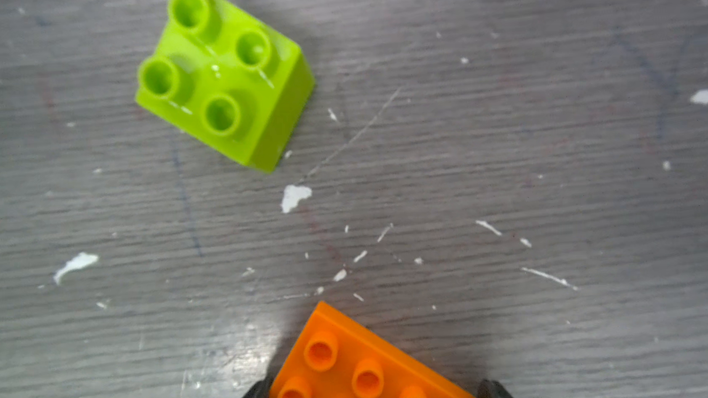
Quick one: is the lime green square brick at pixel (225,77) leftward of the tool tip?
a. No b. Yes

b.

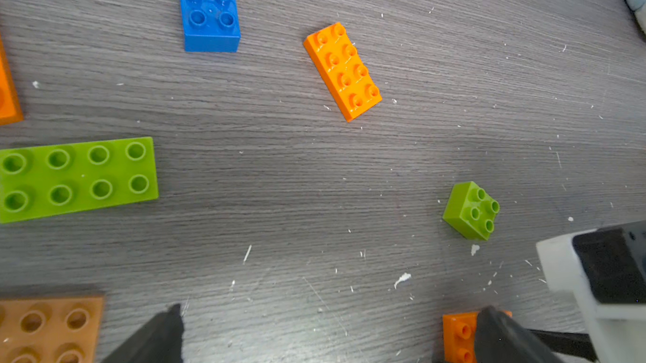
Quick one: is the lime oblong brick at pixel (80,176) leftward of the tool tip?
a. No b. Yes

b.

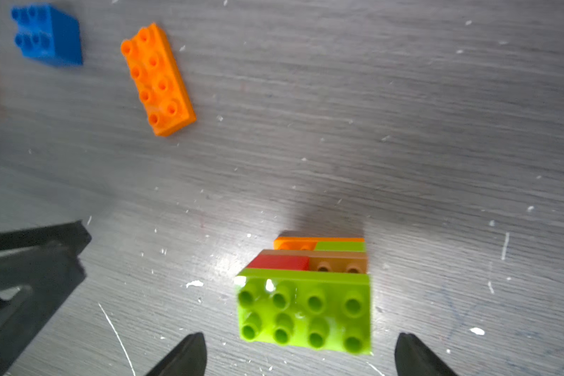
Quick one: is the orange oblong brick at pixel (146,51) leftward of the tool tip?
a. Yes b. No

a.

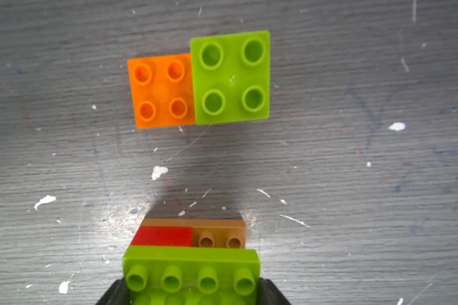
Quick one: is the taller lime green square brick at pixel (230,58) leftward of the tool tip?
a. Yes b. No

b.

